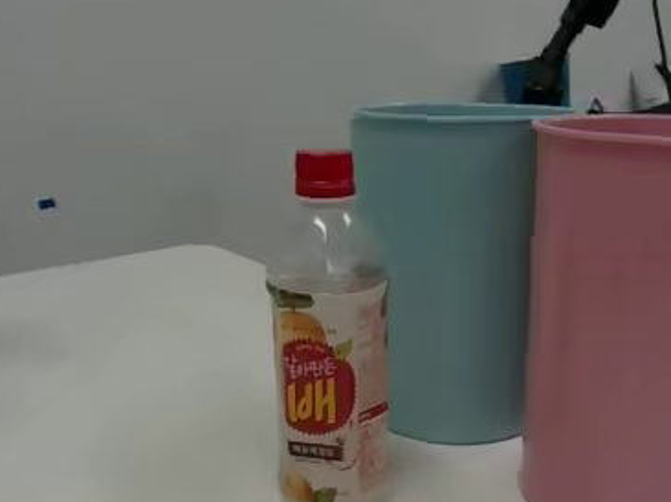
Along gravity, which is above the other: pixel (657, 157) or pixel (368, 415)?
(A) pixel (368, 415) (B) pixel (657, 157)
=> (B) pixel (657, 157)
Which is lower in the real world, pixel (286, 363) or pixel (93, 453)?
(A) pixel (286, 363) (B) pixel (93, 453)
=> (B) pixel (93, 453)
